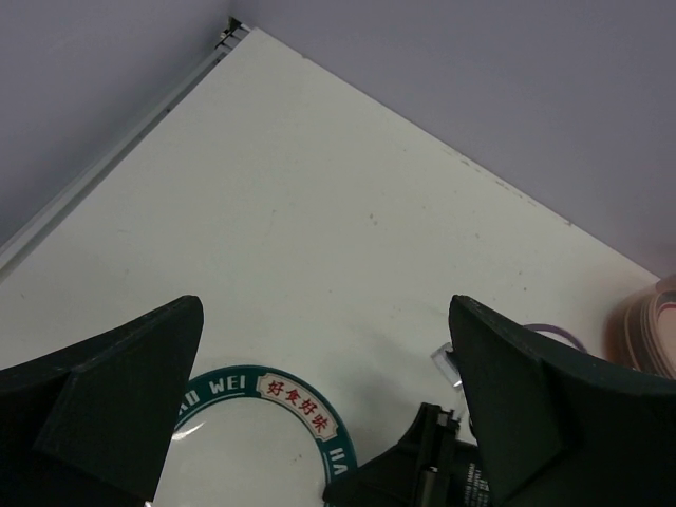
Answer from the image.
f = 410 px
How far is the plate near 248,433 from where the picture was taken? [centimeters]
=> 38.3 cm.
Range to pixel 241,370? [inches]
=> 15.8 in.
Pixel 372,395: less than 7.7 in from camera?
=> No.
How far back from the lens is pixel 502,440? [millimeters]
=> 102 mm.
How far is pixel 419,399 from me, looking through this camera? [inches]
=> 18.4 in.
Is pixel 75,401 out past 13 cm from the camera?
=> No.
